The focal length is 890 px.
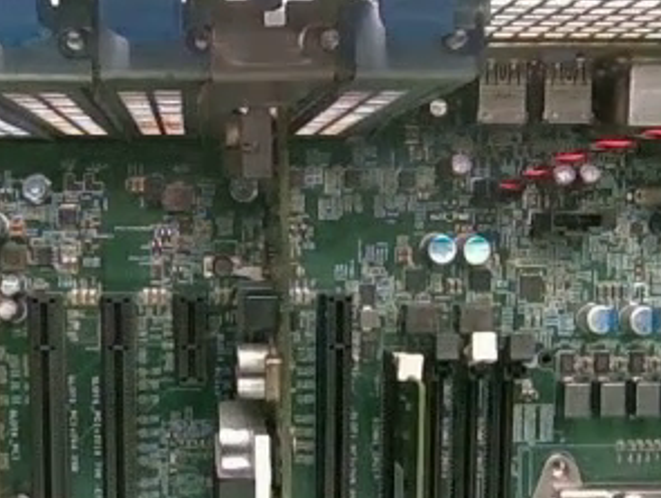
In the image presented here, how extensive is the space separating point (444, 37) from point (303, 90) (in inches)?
1.00

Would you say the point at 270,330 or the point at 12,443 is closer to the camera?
the point at 270,330

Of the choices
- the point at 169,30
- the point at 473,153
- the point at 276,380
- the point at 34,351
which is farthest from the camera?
the point at 473,153

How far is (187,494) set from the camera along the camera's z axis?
0.249 metres

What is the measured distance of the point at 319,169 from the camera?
252 mm

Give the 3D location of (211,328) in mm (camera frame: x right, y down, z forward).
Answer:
(-34, 23, 248)

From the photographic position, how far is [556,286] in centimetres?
26.3

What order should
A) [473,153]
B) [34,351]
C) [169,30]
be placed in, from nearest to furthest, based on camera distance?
[169,30], [34,351], [473,153]

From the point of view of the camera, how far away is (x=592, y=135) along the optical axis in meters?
0.257

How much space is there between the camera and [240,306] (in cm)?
19.5

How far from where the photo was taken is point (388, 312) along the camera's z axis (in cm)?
25.6

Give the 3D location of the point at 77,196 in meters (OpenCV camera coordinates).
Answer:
(-0.071, -0.015, 0.243)

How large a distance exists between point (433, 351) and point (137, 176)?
0.095 m

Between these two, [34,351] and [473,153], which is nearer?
[34,351]

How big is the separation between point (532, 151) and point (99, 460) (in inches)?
5.96

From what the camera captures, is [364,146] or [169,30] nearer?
[169,30]

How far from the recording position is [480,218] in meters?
0.260

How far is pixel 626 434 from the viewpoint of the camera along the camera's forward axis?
0.879ft

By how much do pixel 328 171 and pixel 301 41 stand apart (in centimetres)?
11.2

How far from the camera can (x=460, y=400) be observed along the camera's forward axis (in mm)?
257

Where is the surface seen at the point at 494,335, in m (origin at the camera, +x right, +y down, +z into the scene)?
(0.043, 0.023, 0.242)

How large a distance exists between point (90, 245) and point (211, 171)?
0.131 ft
